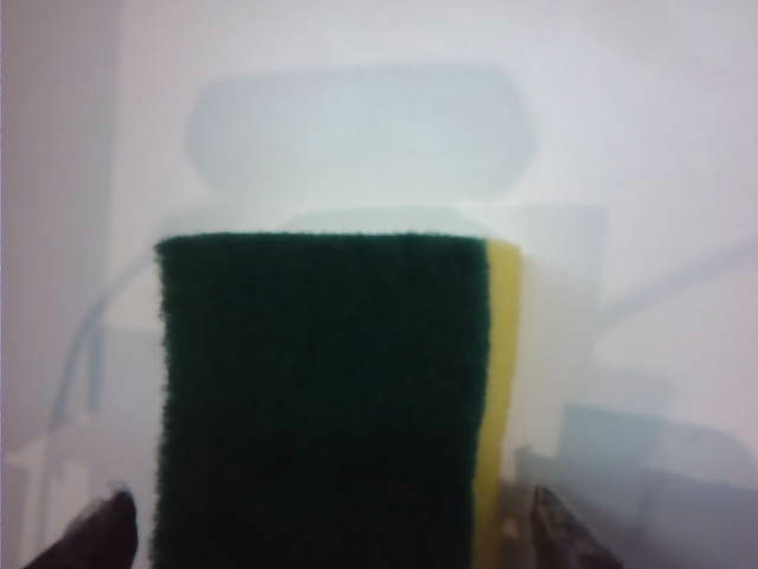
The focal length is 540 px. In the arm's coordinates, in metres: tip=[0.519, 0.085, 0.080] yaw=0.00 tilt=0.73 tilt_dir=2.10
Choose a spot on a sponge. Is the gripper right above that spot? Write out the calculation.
Sponge: at (340, 364)
Where the gripper would land: (352, 483)
Gap right in the picture ≈ -0.002 m
Gap up in the picture ≈ 0.022 m
Picture right, in the arm's axes = (cos(yaw), sin(yaw)) = (cos(0.00), sin(0.00)) = (1.000, 0.000)
Picture up, in the arm's axes = (-sin(yaw), cos(yaw)) = (0.000, 1.000)
Move = gap right × picture right + gap up × picture up = -0.002 × (1.000, 0.000) + 0.022 × (0.000, 1.000) = (-0.002, 0.022) m
Target = tip + move = (0.519, 0.085) + (-0.002, 0.022) = (0.517, 0.107) m
Length of the move = √((-0.002)² + 0.022²) = 0.022 m
Lined up (within 0.02 m)? 0.022 ≥ 0.02, so no
